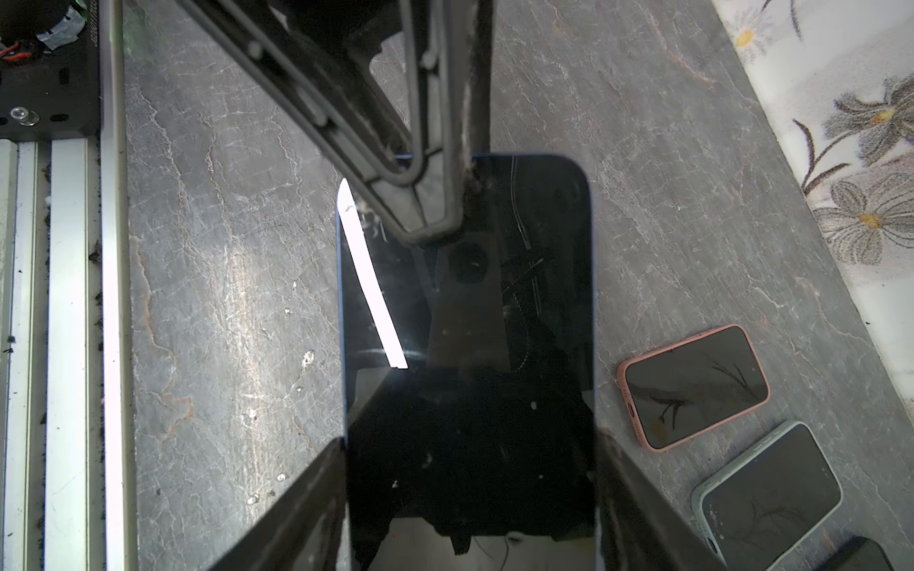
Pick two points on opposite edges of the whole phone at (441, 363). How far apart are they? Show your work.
Real size ≈ 7.0 cm
Edge pixels: (342, 365), (592, 362)
Size in pixels = √((592 - 342)² + (365 - 362)²) = 250 px
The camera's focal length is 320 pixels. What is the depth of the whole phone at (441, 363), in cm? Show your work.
Distance from the camera = focal length · real size / size in pixels = 320 · 7.0 / 250 = 9.0 cm
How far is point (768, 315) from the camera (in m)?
0.35
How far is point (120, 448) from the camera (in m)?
0.21
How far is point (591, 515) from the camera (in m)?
0.09
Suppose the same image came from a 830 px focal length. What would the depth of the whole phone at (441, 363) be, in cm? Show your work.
Distance from the camera = focal length · real size / size in pixels = 830 · 7.0 / 250 = 23.2 cm
